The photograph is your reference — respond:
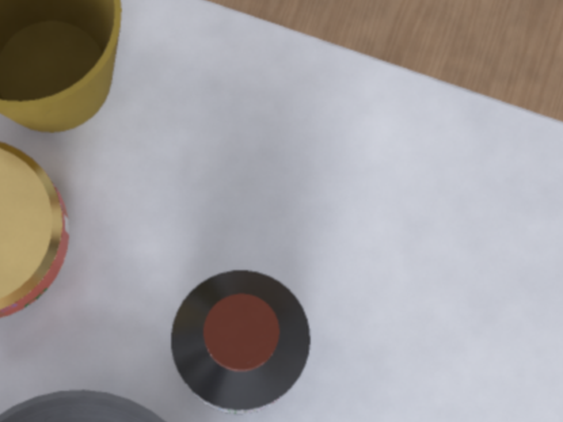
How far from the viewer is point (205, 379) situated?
52.7 cm

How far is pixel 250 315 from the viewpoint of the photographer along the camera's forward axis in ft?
1.66

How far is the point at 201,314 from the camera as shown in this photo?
52.6 cm

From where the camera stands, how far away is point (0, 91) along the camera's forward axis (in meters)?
0.64

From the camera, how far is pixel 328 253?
0.64m

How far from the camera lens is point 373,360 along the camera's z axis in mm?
628

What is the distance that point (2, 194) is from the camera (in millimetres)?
601
